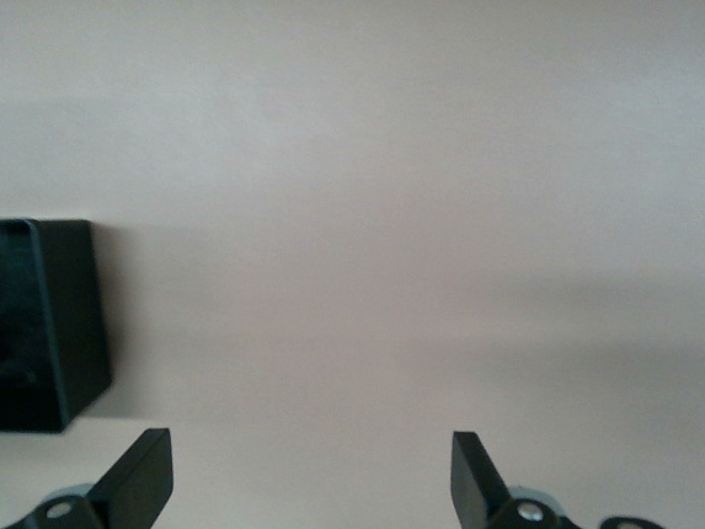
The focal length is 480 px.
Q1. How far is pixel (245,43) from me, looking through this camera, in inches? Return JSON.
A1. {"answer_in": 20.6}

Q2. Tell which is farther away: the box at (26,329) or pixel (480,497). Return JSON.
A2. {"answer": "box at (26,329)"}

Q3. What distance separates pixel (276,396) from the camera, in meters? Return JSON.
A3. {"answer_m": 0.589}

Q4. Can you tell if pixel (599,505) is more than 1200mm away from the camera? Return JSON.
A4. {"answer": false}

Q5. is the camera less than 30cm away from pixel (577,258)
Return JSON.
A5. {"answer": false}

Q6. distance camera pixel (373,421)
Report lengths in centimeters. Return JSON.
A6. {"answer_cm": 57.9}

